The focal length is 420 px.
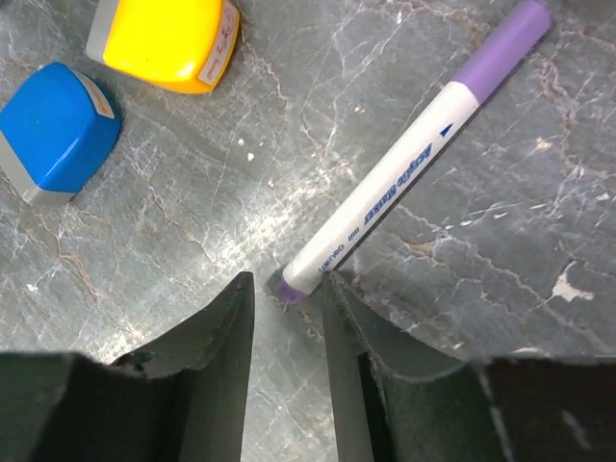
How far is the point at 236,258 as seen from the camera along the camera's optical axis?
0.543 ft

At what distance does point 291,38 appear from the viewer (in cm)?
15.7

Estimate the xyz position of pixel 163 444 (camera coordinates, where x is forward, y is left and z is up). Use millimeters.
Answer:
(52, 19, -27)

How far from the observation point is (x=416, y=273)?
0.476 ft

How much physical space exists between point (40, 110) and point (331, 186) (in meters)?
0.124

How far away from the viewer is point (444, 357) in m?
0.074

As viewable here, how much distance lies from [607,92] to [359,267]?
9.3 cm

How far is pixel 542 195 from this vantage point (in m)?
0.133

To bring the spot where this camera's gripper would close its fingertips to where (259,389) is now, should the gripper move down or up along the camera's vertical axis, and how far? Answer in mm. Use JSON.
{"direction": "down", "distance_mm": 45}

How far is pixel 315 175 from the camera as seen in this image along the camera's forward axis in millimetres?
155

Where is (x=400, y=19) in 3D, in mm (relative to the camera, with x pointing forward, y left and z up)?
(145, -32, 73)

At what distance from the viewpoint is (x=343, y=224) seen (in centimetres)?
14.2

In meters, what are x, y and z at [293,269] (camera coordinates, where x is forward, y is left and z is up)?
(0.150, 0.005, -0.014)

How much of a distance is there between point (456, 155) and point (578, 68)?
0.043 meters

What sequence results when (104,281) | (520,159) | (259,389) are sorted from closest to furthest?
(520,159) < (259,389) < (104,281)

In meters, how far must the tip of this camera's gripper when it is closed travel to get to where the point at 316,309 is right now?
0.017

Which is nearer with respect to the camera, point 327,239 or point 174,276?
point 327,239

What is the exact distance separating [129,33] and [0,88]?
0.102 m

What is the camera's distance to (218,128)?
16.7cm

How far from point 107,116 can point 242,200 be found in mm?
68

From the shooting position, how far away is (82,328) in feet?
0.622

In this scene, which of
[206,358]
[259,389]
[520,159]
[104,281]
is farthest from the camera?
[104,281]

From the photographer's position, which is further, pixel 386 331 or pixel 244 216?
pixel 244 216

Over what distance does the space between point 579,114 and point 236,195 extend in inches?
4.70

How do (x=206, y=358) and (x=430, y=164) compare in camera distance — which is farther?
(x=430, y=164)

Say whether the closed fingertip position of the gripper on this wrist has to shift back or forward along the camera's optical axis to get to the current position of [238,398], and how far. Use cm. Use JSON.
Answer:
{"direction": "back", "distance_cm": 5.2}

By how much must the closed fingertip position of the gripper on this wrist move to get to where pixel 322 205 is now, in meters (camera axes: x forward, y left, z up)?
(0.005, -0.013, 0.027)
